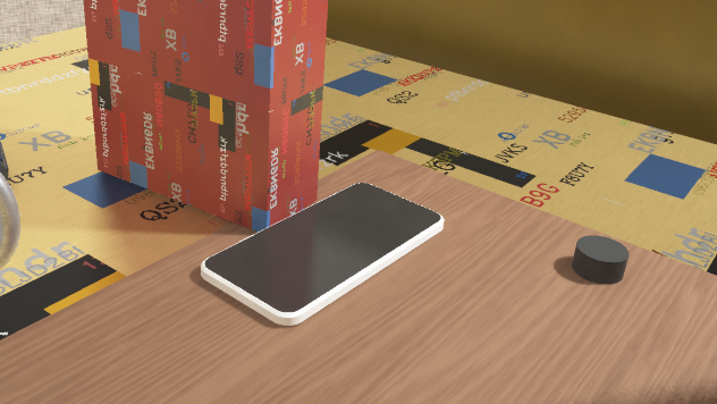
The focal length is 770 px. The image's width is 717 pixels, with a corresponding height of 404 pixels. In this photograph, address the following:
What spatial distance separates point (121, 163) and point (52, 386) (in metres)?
0.203

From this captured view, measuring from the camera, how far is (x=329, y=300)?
1.346 ft

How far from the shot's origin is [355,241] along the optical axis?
45.7 centimetres

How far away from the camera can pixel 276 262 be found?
16.93 inches

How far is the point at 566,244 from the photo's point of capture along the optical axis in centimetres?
48.9

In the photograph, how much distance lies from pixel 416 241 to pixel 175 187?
16.1cm

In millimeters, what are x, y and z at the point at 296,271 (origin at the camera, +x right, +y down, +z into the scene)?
(-34, 38, 424)

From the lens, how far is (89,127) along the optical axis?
23.37 inches

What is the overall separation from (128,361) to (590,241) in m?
0.272

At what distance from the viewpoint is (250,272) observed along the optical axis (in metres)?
0.419

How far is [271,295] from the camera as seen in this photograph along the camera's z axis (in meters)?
0.403

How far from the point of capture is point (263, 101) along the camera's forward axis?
43.0cm

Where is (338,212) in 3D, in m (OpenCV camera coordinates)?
(-0.013, 0.007, 0.486)

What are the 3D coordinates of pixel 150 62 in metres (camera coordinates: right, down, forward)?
(-0.128, -0.085, 0.463)

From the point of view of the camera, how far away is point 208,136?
46.3 centimetres

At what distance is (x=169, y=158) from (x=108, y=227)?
5.8 cm
